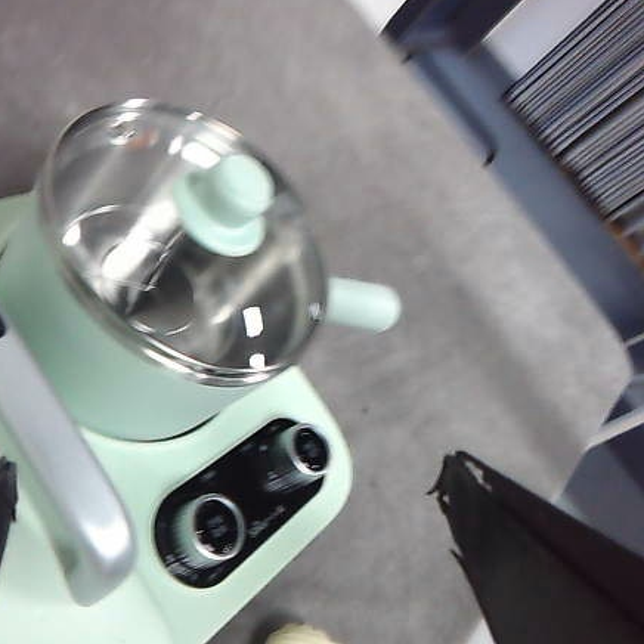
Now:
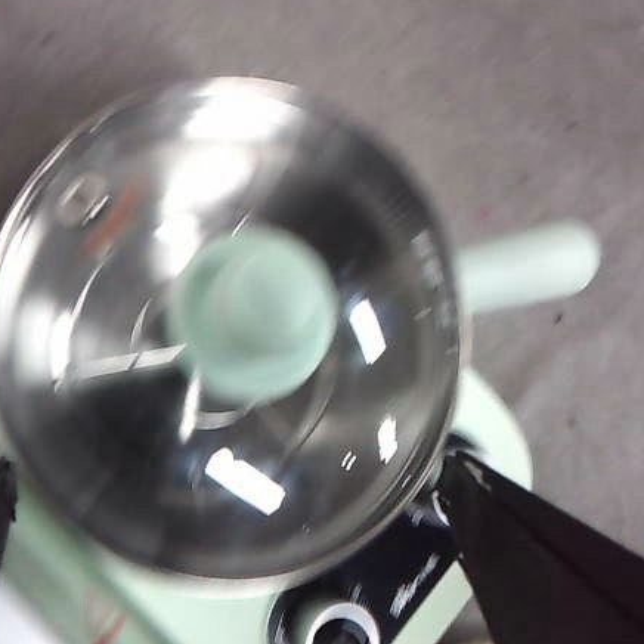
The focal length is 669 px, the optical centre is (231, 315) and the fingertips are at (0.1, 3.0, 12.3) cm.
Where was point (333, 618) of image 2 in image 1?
[216, 500]
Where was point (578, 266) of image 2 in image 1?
[386, 311]
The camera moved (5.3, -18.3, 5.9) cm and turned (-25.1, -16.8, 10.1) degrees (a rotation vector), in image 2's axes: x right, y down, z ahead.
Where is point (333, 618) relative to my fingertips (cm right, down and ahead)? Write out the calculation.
Match in image 1: (216, 500)
Lens distortion: small
With the camera's turn undone = (216, 500) rotated by (25.1, 16.8, -10.1) degrees = (424, 184)
Shift in y = 184 - 618 = -434 px
Pixels from centre = 184 - 315 = -131 px
Depth = (focal length · move down - pixels from centre · move ahead) / shift = (669 · (-18.3) - (-131) · 5.9) / (-434) = (-12242.7 - (-772.9)) / (-434) = -11469.8 / (-434) = 26.4 cm
Right of the camera = (x - centre x) · depth / focal length = (333 - 231) · 26.4 / 669 = 4.0 cm
Down from the camera = (y - centre y) · depth / focal length = (618 - 315) · 26.4 / 669 = 12.0 cm
Offset = (right, down, depth) - fingertips = (4.0, 12.0, 26.4) - (0.1, 3.0, 12.3) = (3.9, 9.0, 14.1) cm
Is that point where the fingertips would close? no
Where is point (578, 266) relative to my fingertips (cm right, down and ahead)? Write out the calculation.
Match in image 1: (386, 311)
Lens distortion: small
With the camera's turn undone = (386, 311) rotated by (25.1, 16.8, -10.1) degrees = (619, -84)
Shift in y = -84 - 266 = -350 px
Pixels from centre = -84 - 315 = -399 px
Depth = (focal length · move down - pixels from centre · move ahead) / shift = (669 · (-18.3) - (-399) · 5.9) / (-350) = (-12242.7 - (-2354.1)) / (-350) = -9888.6 / (-350) = 28.3 cm
Right of the camera = (x - centre x) · depth / focal length = (578 - 231) · 28.3 / 669 = 14.7 cm
Down from the camera = (y - centre y) · depth / focal length = (266 - 315) · 28.3 / 669 = -2.1 cm
Offset = (right, down, depth) - fingertips = (14.7, -2.1, 28.3) - (0.1, 3.0, 12.3) = (14.6, -5.1, 16.0) cm
Is that point where the fingertips would close? no
